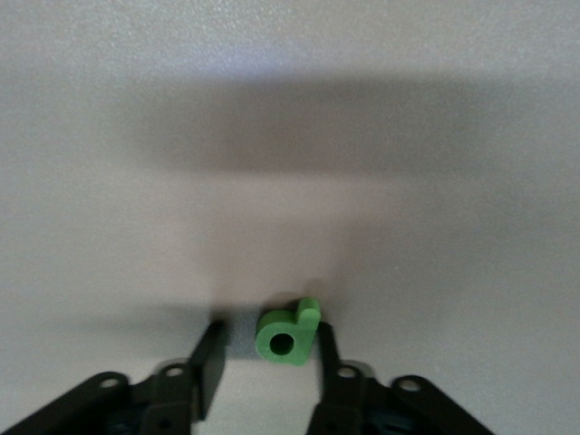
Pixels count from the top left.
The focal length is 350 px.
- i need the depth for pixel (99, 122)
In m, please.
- 0.120 meters
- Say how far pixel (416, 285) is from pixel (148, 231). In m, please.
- 0.111 meters
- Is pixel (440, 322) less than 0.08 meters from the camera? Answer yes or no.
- no
